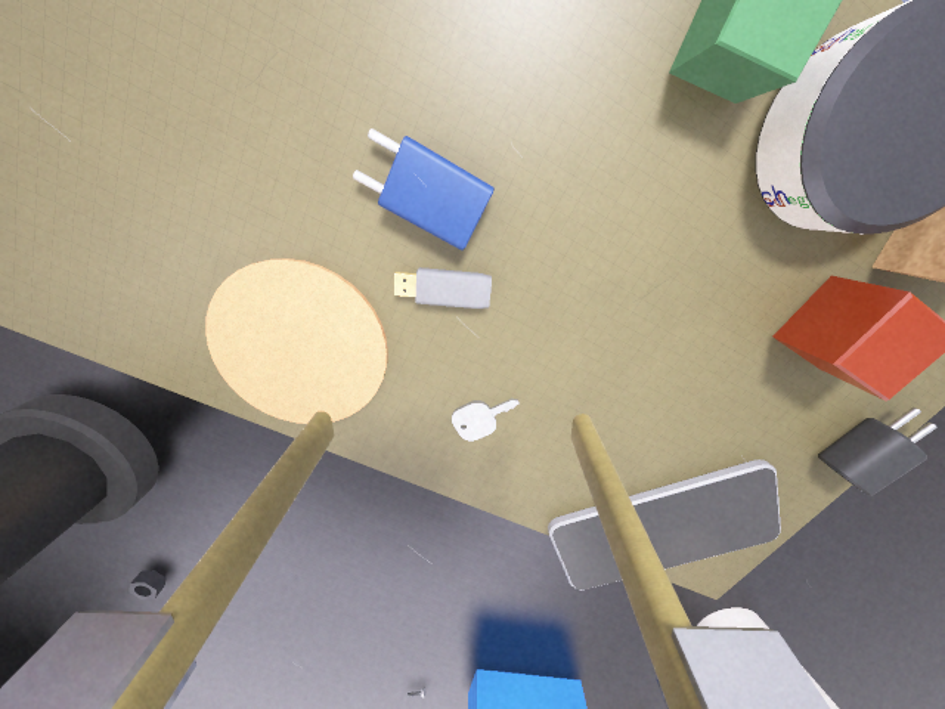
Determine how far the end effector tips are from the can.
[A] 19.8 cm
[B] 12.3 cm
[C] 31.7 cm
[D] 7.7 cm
A

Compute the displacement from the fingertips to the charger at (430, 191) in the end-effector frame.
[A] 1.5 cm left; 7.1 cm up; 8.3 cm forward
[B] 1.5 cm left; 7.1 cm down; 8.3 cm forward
A

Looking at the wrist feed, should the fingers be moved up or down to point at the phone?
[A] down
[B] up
A

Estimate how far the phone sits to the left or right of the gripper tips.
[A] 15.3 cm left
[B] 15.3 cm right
B

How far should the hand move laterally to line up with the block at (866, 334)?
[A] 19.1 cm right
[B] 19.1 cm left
A

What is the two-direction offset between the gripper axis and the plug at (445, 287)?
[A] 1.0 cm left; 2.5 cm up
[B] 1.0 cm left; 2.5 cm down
A

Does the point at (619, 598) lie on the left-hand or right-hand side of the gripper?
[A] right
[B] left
A

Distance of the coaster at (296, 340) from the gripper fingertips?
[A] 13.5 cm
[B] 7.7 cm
A

